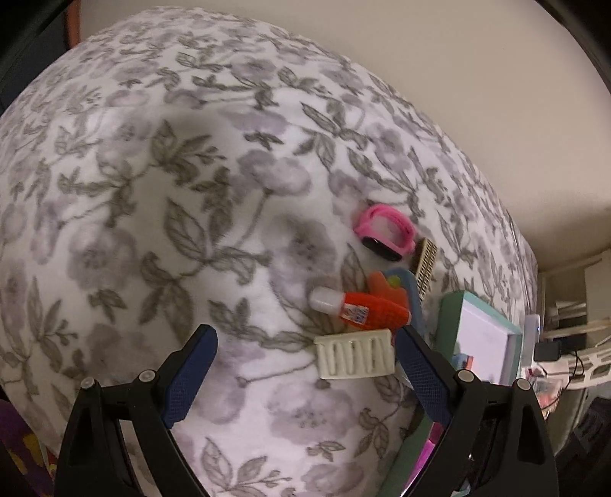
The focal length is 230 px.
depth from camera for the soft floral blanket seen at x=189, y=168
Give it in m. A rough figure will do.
0.17 m

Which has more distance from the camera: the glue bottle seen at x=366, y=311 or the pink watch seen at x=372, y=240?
The pink watch

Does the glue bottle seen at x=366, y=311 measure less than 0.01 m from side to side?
No

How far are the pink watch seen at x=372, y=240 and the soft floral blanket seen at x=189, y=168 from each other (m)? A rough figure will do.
0.17 m

